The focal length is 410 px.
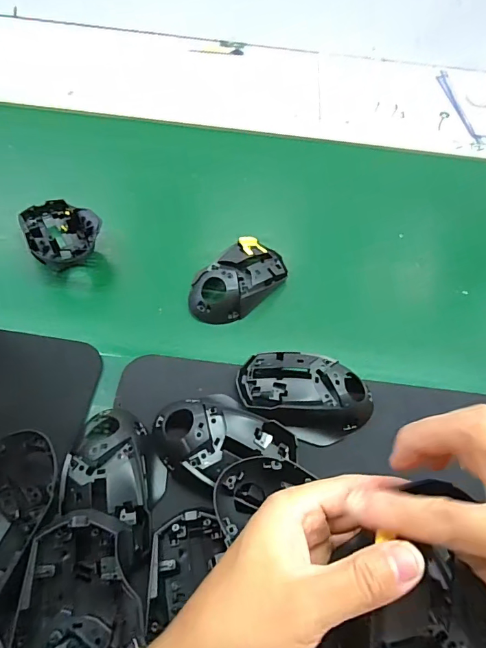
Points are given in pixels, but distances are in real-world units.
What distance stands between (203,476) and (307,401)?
0.10 m

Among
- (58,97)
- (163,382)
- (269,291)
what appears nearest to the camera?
(163,382)

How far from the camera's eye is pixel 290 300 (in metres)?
0.94

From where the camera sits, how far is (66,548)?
0.27m

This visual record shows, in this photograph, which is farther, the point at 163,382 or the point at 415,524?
the point at 163,382

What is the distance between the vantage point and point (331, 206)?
2.639ft

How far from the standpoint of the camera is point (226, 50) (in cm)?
75.7

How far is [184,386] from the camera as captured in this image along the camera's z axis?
36.7 cm

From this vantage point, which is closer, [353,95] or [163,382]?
[163,382]

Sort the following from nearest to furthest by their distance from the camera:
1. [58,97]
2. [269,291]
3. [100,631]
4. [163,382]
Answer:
[100,631] < [163,382] < [269,291] < [58,97]

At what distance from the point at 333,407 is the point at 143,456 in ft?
0.51

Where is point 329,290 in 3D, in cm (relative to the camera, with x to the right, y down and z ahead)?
(18.8, -7.3, 90.0)

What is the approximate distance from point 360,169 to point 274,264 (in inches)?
15.91

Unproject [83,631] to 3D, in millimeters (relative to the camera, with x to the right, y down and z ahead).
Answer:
(-101, 194, 261)

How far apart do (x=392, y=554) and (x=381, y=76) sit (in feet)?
2.60

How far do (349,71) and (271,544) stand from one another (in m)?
0.79

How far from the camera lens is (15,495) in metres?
0.30

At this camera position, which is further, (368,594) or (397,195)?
(397,195)

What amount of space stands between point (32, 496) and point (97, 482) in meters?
0.06

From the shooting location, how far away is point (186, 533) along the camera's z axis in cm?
29.3

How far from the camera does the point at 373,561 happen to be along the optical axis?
17.2 centimetres

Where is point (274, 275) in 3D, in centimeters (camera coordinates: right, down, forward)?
(3.4, -5.1, 43.6)

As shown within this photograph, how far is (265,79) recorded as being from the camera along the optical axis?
709mm
